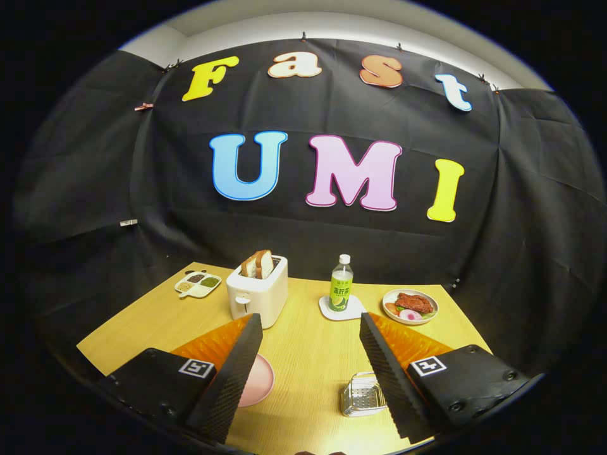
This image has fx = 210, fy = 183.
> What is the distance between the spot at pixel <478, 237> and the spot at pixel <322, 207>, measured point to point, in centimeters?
Approximately 78.6 centimeters.
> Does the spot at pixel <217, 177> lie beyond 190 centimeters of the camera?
No.
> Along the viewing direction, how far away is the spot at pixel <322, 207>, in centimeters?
Approximately 80.8 centimeters.
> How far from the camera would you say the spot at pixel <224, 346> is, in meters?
Approximately 0.094 meters.
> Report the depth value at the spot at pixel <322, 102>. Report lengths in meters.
Approximately 0.695 meters.
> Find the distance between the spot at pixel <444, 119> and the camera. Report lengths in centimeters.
Approximately 63.8 centimeters.
